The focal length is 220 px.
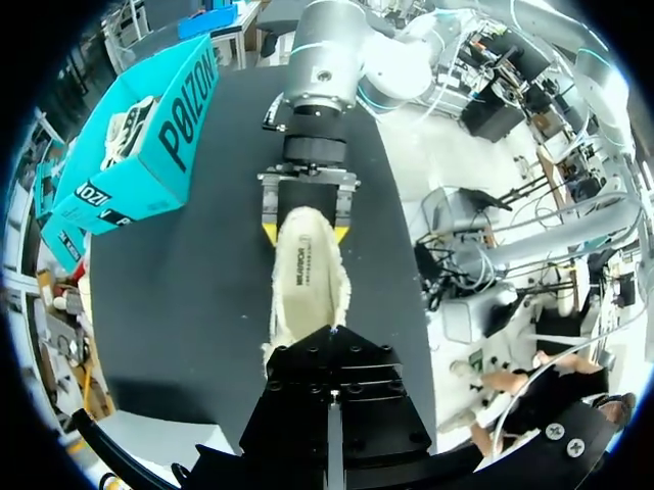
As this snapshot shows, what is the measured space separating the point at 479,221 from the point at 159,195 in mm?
1283

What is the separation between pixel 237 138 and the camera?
0.340 metres

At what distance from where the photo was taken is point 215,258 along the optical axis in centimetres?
29.3

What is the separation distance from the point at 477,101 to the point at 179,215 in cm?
223.3

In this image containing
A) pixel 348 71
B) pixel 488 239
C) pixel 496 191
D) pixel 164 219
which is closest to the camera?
pixel 348 71

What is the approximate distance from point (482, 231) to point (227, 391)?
1.263 m

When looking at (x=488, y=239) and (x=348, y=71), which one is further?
(x=488, y=239)

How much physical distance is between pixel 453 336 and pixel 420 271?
0.378 m

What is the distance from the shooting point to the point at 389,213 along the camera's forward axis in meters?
0.366

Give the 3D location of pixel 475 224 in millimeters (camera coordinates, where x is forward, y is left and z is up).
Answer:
(961, -758, 141)

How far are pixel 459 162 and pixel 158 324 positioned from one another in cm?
203.8

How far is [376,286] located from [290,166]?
0.715ft

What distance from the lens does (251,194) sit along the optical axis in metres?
0.323

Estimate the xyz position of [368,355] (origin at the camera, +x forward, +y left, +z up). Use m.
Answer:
(0.081, -0.015, -0.043)

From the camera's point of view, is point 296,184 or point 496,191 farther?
point 496,191

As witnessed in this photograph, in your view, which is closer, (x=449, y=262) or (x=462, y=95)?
(x=449, y=262)

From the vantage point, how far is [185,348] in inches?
9.91

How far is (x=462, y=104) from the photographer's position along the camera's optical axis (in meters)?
1.365

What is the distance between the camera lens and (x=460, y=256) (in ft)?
3.198

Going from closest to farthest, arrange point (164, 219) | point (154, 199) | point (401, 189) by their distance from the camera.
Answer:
point (154, 199)
point (164, 219)
point (401, 189)

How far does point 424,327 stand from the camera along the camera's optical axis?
1.100 ft

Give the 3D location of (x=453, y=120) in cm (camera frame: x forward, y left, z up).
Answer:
(161.9, -119.8, 129.3)

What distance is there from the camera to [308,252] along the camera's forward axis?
28.9cm
